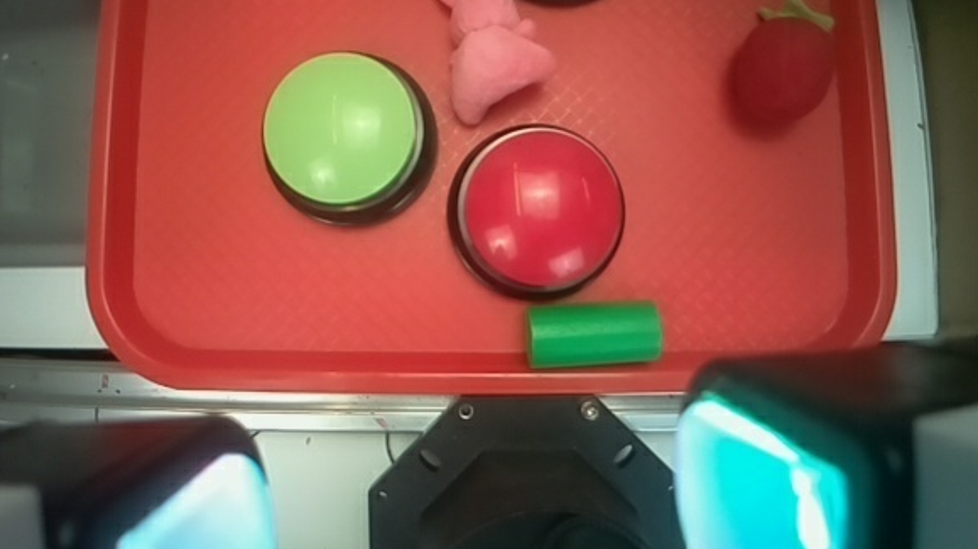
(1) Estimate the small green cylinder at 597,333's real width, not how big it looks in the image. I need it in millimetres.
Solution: Best guess: 29 millimetres.
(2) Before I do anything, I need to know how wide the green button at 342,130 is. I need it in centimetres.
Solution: That'd be about 7.2 centimetres.
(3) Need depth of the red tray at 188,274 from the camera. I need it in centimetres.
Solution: Estimated at 27.8 centimetres.
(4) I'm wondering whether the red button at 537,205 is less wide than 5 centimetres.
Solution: No.
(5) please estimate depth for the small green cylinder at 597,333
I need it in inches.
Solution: The small green cylinder at 597,333 sits about 10.2 inches away.
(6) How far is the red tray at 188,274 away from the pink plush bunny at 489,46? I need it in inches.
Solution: The distance is about 7.3 inches.
